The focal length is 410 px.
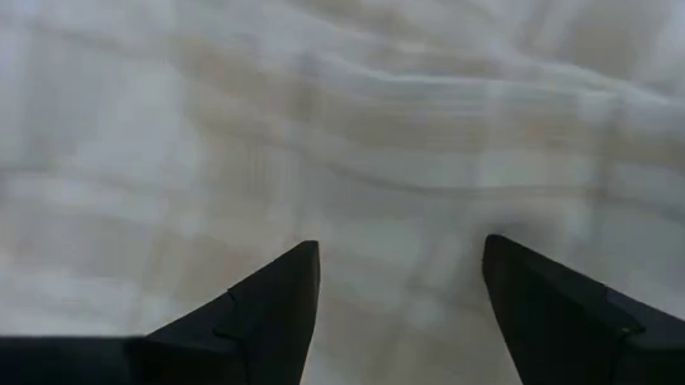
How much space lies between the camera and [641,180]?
0.117m

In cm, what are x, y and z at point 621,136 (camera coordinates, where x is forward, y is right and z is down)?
(11.7, 8.4, -1.7)

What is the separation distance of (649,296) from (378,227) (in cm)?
8.6

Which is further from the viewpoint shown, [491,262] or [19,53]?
[19,53]

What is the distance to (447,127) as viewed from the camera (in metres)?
0.124

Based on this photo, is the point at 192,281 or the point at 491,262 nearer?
the point at 491,262

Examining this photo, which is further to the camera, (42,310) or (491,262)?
(42,310)

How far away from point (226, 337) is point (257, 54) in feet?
0.334

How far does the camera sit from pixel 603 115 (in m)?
0.117

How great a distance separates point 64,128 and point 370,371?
0.440 ft

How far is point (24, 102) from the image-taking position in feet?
0.489

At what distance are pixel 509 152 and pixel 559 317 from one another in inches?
2.49

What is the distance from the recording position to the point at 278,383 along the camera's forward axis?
2.99 inches

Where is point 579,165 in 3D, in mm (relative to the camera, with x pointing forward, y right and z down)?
(119, 72, -8)

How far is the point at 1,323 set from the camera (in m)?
0.155

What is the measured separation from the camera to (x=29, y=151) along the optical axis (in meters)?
0.150

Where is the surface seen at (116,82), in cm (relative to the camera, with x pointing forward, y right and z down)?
(14.4, -7.8, -3.8)

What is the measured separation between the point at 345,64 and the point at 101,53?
86mm

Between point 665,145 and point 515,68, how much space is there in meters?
0.050

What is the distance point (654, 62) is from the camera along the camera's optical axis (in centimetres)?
11.7

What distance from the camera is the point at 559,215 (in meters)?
0.121
